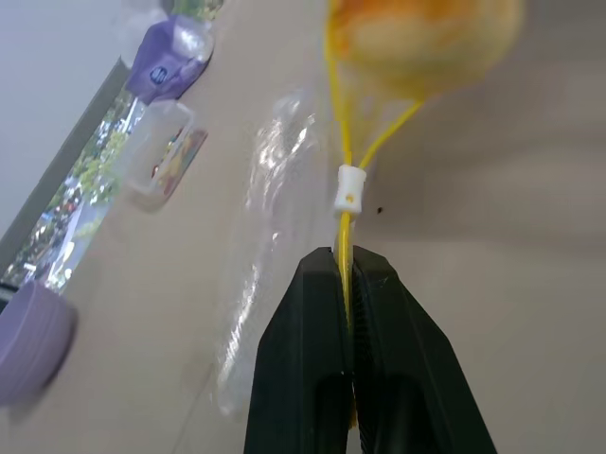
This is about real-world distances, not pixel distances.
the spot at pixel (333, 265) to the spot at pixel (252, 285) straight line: 13.0 centimetres
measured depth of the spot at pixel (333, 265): 8.2 centimetres
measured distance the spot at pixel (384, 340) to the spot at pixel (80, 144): 75.0 centimetres
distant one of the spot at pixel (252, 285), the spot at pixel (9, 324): the spot at pixel (9, 324)
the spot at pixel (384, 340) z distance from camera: 6.3 centimetres
